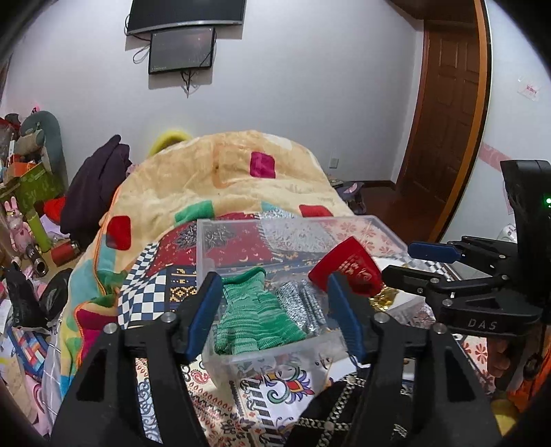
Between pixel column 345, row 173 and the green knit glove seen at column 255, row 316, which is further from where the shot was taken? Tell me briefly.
Farther: pixel column 345, row 173

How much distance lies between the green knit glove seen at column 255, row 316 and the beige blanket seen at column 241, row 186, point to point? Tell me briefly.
Estimated: 43.9 centimeters.

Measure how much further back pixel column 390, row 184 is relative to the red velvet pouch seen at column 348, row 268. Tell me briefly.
192.4 centimeters farther.

